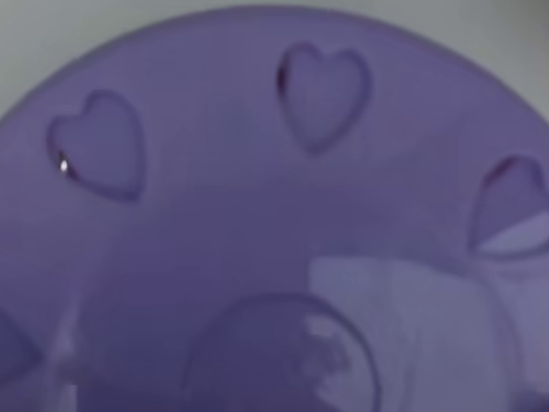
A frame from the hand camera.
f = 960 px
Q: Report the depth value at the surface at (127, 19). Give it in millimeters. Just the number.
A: 148
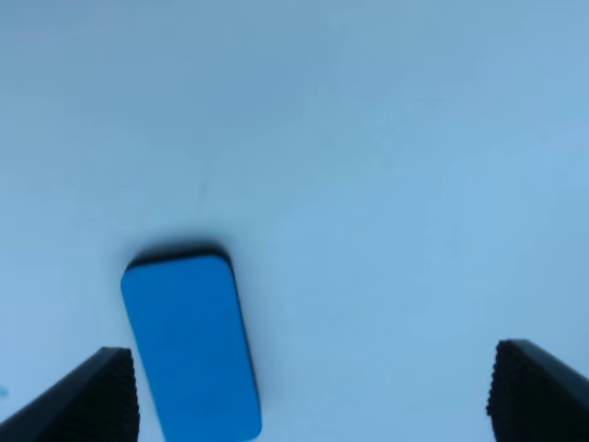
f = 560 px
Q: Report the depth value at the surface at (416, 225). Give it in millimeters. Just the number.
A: 262
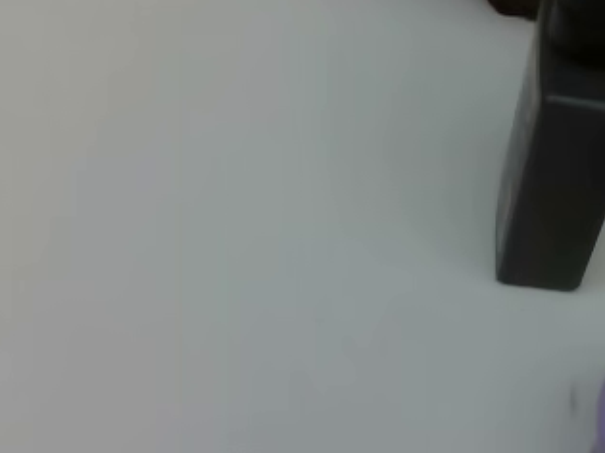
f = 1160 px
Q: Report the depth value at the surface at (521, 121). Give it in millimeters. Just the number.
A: 399
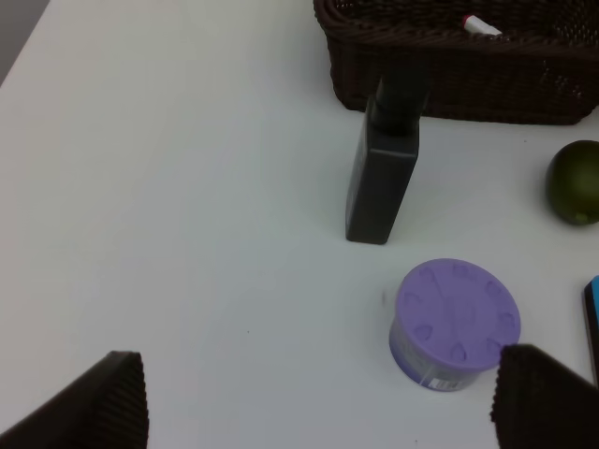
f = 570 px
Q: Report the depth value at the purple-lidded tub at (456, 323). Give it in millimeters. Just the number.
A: 346
